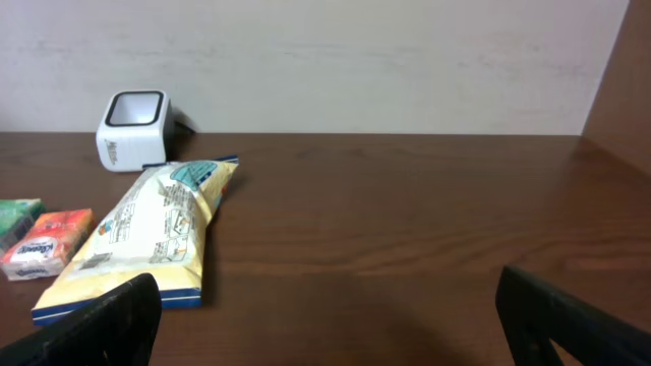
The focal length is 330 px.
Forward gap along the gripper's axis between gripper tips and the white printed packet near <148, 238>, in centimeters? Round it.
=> 18
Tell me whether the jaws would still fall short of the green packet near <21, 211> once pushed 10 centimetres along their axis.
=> yes
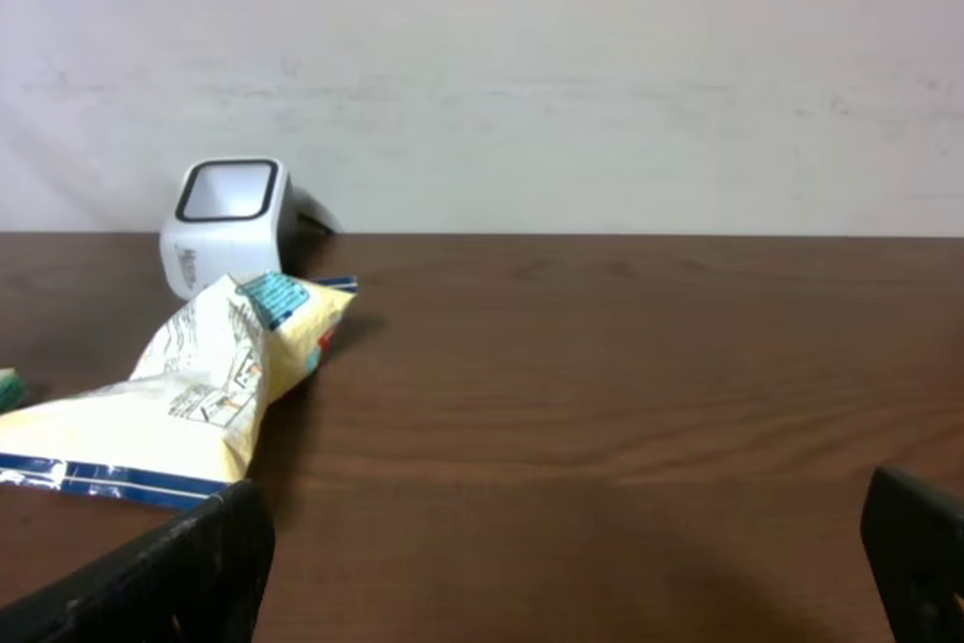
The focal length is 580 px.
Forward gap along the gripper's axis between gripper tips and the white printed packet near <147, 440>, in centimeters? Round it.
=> 15
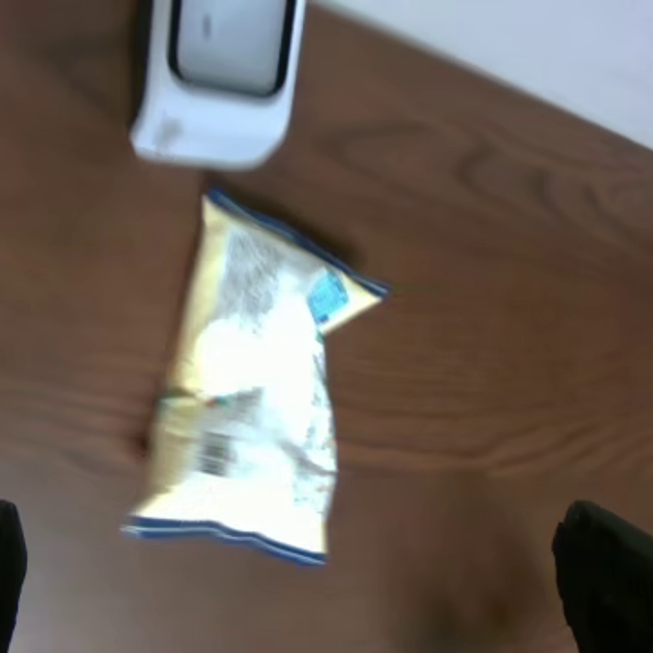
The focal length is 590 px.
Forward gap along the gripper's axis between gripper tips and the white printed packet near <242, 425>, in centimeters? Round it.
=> 23
